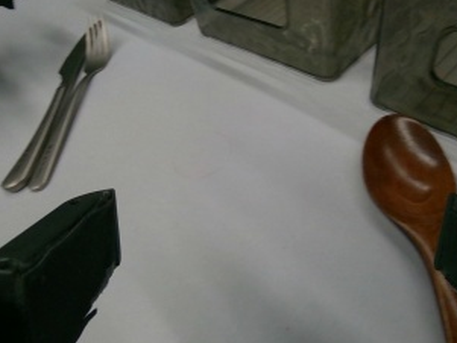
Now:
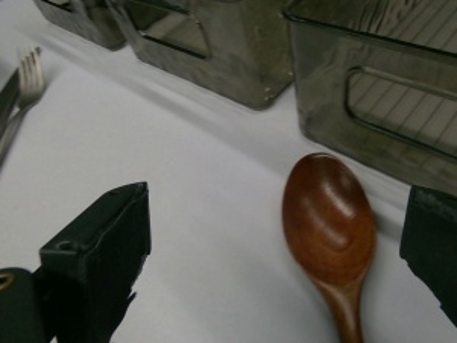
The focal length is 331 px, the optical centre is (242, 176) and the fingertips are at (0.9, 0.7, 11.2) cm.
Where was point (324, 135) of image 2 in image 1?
[395, 103]
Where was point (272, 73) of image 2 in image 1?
[344, 45]
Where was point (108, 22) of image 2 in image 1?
out of view
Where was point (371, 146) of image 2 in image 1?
[448, 110]
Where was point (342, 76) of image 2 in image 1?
[434, 36]
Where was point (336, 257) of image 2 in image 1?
[416, 206]
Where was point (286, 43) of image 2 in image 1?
[361, 14]
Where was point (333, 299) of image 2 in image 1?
[416, 241]
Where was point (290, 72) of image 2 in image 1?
[363, 42]
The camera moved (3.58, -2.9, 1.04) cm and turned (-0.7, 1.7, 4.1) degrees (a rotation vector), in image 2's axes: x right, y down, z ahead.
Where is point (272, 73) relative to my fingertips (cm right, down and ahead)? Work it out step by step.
Match in image 1: (344, 45)
Lens distortion: small
Corrected for the turn = (344, 45) rotated by (0.7, -1.7, -4.1) degrees = (324, 35)
Disparity in x = 324 - 272 = 52 px
Pixels from centre = 324 - 242 = 82 px
Depth = (focal length * move right - pixels from centre * move ahead) / disparity = (331 * 3.58 - 82 * 1.04) / 52 = (1184.98 - 85.28) / 52 = 1099.7 / 52 = 21.1 cm
Right of the camera = (x - centre x) * depth / focal length = (272 - 242) * 21.1 / 331 = 1.9 cm
Down from the camera = (y - centre y) * depth / focal length = (73 - 176) * 21.1 / 331 = -6.6 cm
From the fingertips = (right, down, depth) - fingertips = (1.9, -6.6, 21.1) - (0.9, 0.7, 11.2) = (1.0, -7.3, 9.9) cm
Would closing now pinch that exact spot? no
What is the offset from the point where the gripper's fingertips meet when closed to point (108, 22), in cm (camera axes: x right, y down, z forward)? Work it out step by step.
Match in image 1: out of view, so can't triangulate
Depth by eye ~ 29.0 cm
Right of the camera = (x - centre x) * depth / focal length = (108 - 242) * 29.0 / 331 = -11.7 cm
Down from the camera = (y - centre y) * depth / focal length = (22 - 176) * 29.0 / 331 = -13.5 cm
From the fingertips = (right, down, depth) - fingertips = (-11.7, -13.5, 29.0) - (0.9, 0.7, 11.2) = (-12.6, -14.2, 17.8) cm
Would closing now pinch that exact spot? no
